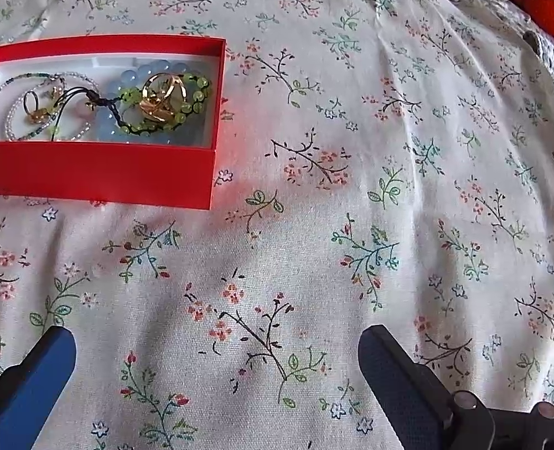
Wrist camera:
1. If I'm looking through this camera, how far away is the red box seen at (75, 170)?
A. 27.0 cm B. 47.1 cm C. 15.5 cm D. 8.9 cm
C
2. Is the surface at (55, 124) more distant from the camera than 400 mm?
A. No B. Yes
A
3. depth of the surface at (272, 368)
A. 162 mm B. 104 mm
A
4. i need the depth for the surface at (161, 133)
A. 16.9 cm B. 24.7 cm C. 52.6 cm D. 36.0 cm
A
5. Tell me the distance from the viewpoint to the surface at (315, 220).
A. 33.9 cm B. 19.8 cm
B
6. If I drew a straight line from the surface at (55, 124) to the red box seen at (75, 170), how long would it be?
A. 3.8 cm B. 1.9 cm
A
